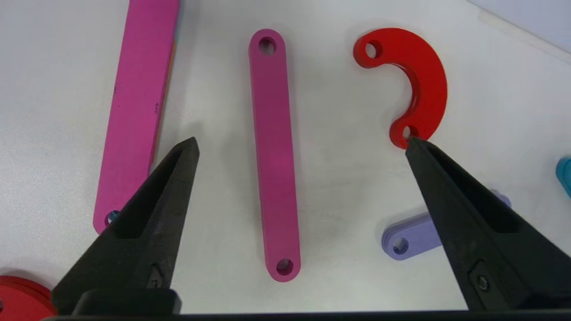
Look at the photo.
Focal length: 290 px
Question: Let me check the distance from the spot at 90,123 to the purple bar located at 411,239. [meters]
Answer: Just about 0.180 meters.

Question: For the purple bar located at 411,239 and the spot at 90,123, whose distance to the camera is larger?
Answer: The purple bar located at 411,239.

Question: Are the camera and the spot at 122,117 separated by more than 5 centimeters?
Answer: yes

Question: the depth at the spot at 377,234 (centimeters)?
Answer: Roughly 16.8 centimeters.

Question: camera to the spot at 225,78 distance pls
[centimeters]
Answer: 14.7 centimeters from the camera.

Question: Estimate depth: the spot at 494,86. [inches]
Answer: Depth: 7.2 inches.

